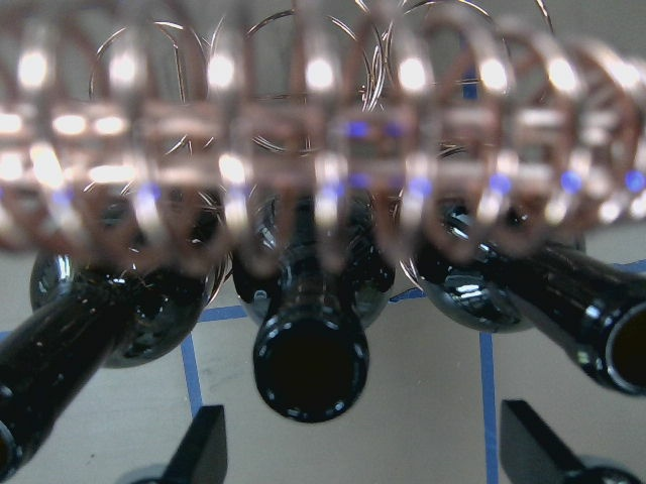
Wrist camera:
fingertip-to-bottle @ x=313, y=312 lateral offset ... left 1.5cm
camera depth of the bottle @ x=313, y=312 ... 11.0cm
